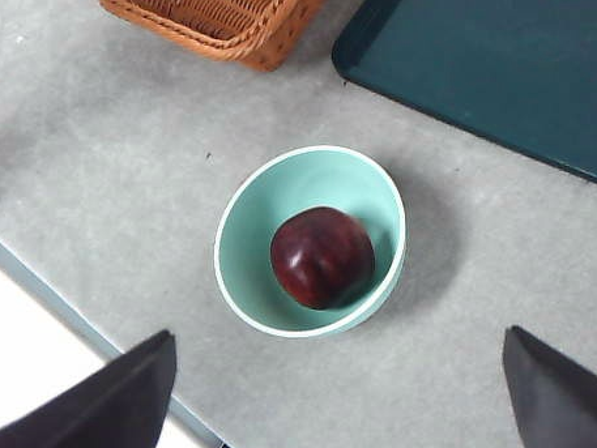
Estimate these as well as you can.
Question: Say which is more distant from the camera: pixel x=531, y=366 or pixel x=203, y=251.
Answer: That's pixel x=203, y=251.

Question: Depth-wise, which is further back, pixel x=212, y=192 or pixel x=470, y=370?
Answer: Pixel x=212, y=192 sits farther back.

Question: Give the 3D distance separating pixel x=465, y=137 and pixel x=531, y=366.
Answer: Just about 31.0 centimetres.

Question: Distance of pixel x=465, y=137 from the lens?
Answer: It's 39.3 centimetres away.

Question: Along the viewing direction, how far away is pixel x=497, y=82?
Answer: Roughly 39.5 centimetres from the viewpoint.

